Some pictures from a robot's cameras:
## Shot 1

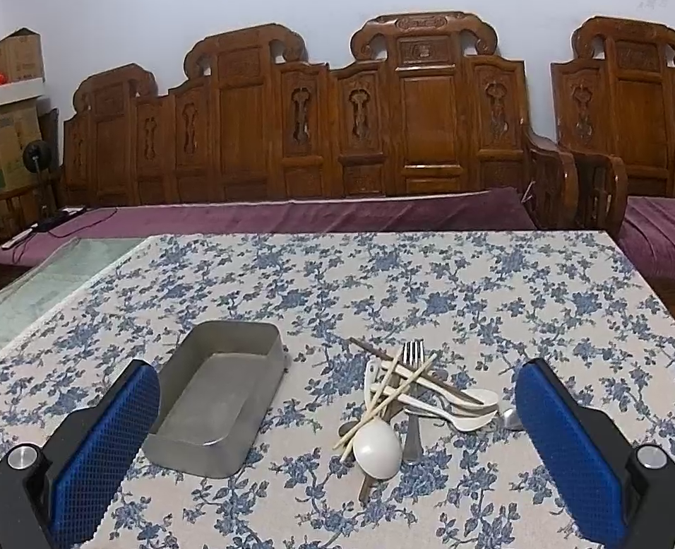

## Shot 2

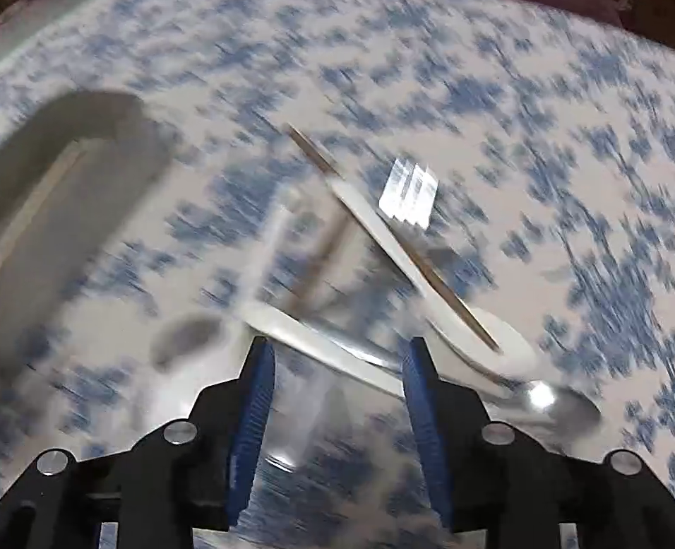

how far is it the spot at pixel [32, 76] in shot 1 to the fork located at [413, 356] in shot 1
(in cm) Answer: Around 236.2 cm, point to point.
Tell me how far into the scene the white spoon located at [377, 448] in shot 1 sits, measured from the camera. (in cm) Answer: About 37.9 cm from the camera.
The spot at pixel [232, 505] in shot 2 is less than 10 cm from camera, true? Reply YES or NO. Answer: YES
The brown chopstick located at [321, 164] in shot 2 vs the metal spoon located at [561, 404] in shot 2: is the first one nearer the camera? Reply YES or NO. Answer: NO
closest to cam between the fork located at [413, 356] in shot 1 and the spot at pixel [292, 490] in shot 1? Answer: Pretty sure it's the spot at pixel [292, 490] in shot 1.
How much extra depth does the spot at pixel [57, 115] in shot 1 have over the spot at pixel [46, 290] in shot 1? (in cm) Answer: The spot at pixel [57, 115] in shot 1 sits 104.3 cm further back.
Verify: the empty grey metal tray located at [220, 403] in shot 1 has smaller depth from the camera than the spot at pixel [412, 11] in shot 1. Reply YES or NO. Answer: YES
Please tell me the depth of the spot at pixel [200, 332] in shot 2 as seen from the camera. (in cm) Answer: Roughly 21.7 cm.
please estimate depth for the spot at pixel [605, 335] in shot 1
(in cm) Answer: Around 51.0 cm.
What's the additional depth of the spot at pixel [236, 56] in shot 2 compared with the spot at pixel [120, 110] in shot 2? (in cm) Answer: 10.4 cm behind.
